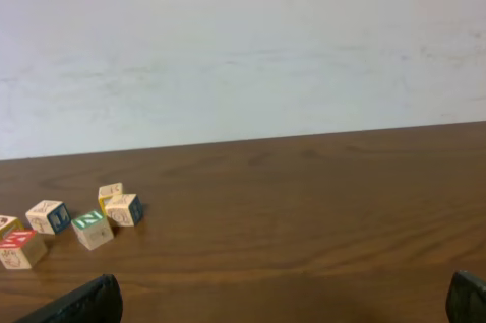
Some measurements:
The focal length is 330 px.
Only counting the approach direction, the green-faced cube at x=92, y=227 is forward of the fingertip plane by 24 cm.
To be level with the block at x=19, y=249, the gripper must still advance 20 cm.
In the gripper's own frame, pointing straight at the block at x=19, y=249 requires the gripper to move down.
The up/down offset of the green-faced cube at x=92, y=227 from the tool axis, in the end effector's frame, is 13 cm down.
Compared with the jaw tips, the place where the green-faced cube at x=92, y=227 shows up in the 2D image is higher.
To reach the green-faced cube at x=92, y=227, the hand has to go left.
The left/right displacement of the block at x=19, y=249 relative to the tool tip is 27 cm left.
